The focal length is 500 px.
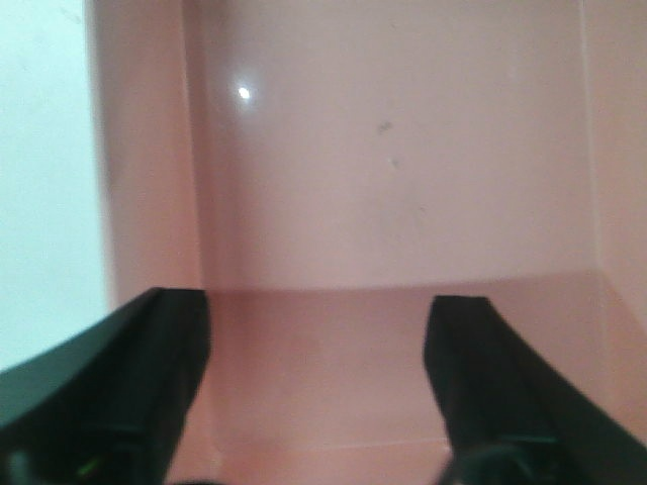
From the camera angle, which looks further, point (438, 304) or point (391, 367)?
point (391, 367)

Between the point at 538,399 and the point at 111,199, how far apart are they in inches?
6.75

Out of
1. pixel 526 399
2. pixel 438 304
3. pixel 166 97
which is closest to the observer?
pixel 526 399

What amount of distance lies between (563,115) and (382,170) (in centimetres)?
10.0

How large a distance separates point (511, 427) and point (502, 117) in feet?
0.729

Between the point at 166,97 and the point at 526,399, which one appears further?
the point at 166,97

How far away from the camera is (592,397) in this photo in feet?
0.897

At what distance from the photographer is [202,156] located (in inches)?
10.31

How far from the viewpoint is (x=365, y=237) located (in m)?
0.267

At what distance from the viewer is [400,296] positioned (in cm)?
27.0

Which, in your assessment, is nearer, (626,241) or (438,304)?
(438,304)

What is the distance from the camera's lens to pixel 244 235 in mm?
265

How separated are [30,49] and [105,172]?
0.111 metres

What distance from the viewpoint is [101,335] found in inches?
3.51

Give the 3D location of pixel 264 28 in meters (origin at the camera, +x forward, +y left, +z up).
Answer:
(0.258, 0.025, 0.098)

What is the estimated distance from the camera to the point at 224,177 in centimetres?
26.3

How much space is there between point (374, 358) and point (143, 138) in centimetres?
16.3

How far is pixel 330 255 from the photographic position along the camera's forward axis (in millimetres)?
267

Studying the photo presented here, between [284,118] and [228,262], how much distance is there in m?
0.081

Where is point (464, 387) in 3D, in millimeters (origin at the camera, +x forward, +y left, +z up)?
(90, -27, -30)

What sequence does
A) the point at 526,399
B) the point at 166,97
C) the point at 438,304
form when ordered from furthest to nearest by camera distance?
the point at 166,97, the point at 438,304, the point at 526,399

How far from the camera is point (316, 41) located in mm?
260

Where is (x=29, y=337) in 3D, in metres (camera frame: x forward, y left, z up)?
(0.255, 0.143, -0.060)
